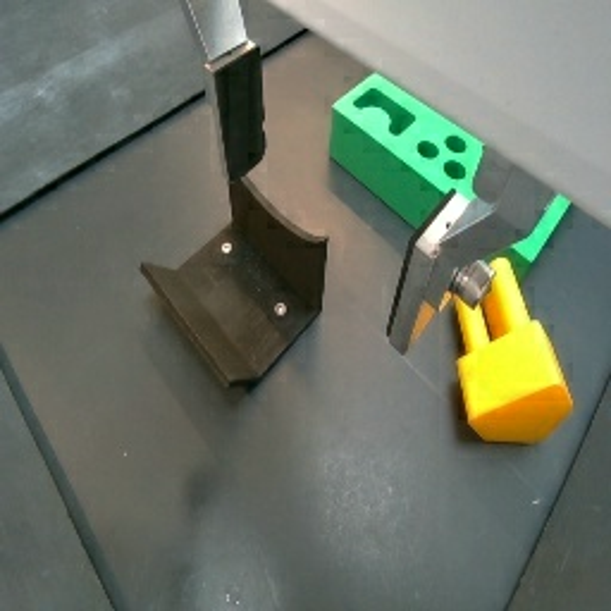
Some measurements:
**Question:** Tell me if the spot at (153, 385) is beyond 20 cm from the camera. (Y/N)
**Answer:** Y

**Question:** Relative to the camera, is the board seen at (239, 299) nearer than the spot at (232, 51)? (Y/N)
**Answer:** N

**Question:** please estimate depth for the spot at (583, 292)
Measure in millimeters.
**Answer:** 359 mm

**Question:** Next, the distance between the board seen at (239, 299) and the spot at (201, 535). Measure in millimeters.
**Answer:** 149 mm

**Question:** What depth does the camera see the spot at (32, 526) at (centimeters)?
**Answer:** 23.7 cm

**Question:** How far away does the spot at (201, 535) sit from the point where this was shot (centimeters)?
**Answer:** 25.9 cm

